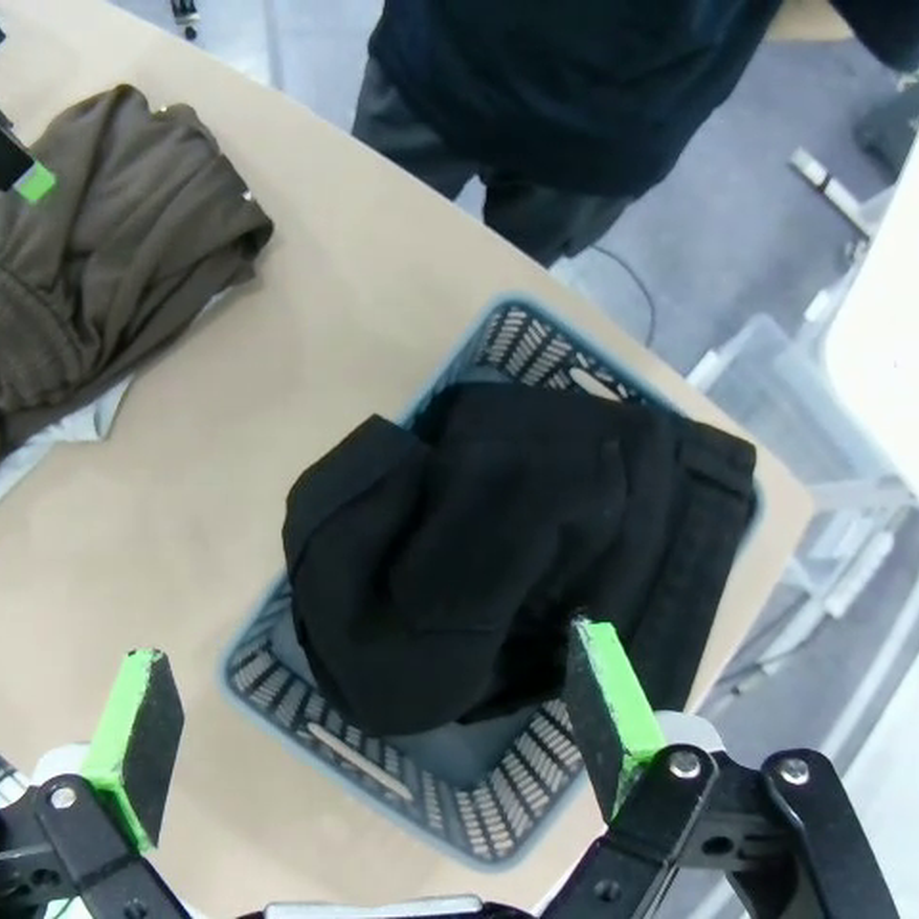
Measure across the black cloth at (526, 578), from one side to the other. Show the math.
Actual span ≈ 19.5 cm
Edges: (508, 386), (539, 700)
Span in the image = sqrt((539 - 508)^2 + (700 - 386)^2) = 316 px
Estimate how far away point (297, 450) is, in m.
0.521
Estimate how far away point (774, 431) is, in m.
1.472
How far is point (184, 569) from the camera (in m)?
0.508
